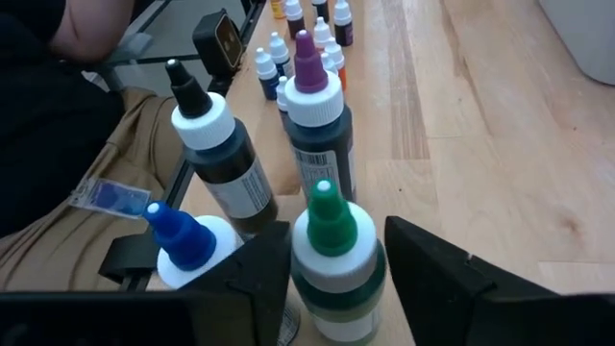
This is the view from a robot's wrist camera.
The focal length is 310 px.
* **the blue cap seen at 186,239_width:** 12 millimetres
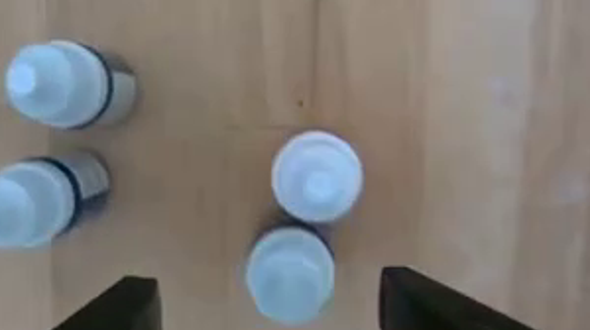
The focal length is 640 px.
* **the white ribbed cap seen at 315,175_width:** 17 millimetres
